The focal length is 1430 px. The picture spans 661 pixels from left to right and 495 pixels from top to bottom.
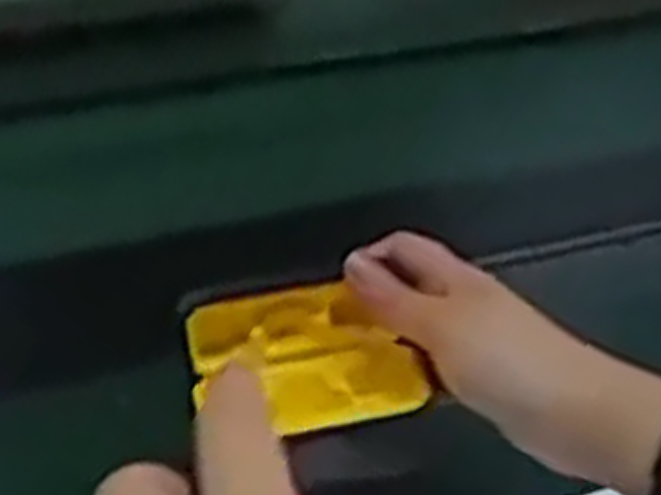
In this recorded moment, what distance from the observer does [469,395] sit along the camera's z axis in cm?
49.2

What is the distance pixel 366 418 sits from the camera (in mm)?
512

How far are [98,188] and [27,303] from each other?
30.0 centimetres

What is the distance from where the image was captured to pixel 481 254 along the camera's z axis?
79.6 cm

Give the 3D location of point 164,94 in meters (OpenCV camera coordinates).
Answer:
(-0.107, -0.098, 0.937)

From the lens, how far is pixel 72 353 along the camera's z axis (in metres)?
0.657

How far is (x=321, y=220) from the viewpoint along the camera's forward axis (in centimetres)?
76.6

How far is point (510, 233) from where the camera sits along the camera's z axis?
2.566 feet

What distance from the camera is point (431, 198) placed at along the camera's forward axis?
78.9cm

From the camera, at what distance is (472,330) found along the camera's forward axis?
495mm

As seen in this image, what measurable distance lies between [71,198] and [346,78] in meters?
0.202

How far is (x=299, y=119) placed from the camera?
0.957 meters

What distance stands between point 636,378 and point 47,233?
22.88 inches

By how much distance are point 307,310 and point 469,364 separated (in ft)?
0.238

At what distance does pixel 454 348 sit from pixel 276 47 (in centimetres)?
52.6

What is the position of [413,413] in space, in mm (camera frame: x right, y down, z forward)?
(30, 60, 513)

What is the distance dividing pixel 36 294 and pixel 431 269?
23.4cm

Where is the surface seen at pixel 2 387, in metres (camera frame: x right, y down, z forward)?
(-0.144, 0.062, 0.638)
